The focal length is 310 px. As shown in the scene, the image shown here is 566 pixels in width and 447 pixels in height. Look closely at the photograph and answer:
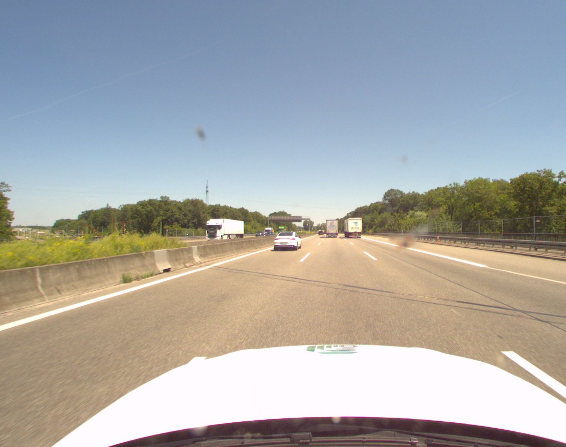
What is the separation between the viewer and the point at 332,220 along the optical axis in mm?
66640

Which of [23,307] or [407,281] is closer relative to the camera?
[23,307]

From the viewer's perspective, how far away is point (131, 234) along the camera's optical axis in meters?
14.7

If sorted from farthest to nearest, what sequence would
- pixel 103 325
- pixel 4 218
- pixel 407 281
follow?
1. pixel 4 218
2. pixel 407 281
3. pixel 103 325

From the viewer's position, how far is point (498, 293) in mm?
6841

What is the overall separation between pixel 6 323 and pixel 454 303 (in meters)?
8.58

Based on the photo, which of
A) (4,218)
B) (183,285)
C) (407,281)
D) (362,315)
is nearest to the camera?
(362,315)

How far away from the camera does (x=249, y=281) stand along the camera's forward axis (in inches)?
405

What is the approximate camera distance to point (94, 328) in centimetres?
583

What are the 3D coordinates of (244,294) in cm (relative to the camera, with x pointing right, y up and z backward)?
(-93, -180, -828)

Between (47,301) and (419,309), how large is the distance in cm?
829

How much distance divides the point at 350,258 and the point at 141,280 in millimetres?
10606

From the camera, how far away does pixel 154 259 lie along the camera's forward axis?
41.7ft

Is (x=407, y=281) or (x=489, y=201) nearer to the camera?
(x=407, y=281)

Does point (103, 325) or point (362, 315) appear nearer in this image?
point (362, 315)

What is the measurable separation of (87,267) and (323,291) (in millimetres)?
6554

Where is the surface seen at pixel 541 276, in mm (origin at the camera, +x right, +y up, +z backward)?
(8122, -1639, -8759)

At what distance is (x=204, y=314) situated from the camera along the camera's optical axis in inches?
251

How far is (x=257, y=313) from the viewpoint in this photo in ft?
20.2

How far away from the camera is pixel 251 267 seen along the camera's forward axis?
48.4 feet

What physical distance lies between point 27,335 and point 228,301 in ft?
11.0

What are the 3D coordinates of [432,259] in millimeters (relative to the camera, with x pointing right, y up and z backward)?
(7673, -1832, -15077)

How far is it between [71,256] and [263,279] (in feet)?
17.6
